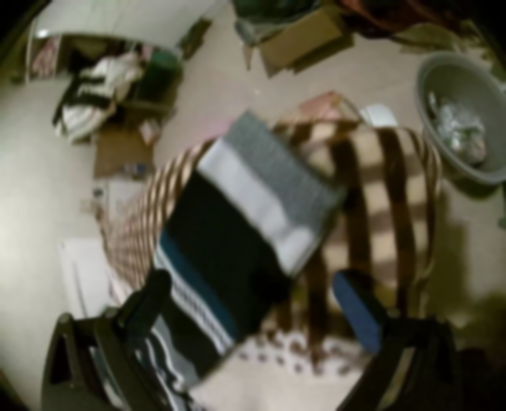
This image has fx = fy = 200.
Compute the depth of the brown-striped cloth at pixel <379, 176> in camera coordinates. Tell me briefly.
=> Depth: 0.089 metres.
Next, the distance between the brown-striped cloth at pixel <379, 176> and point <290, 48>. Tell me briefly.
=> My estimate is 0.724 metres.
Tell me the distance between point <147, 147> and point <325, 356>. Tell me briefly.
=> About 2.225 metres apart.
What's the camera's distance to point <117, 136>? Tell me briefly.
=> I'd estimate 1.564 metres.
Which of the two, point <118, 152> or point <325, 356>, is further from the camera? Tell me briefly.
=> Point <118, 152> is deeper.
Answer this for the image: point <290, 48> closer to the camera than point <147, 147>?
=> yes
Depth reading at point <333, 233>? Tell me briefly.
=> About 0.107 metres from the camera.
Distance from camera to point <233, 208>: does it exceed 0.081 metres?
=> yes
